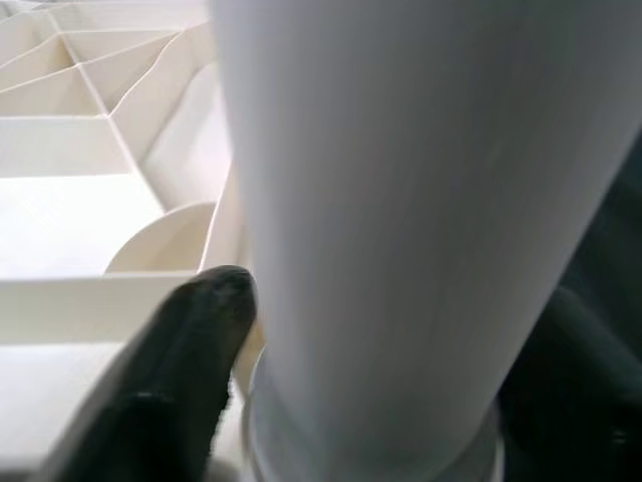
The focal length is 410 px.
the spot at <297, 379> depth (from camera):
6.1 centimetres
the spot at <7, 405> z distance from camera:
14.7 centimetres
est. distance the spot at <482, 441> to the spot at <196, 70>:
34.2 centimetres
estimated depth of the spot at <476, 124>:
4.1 centimetres
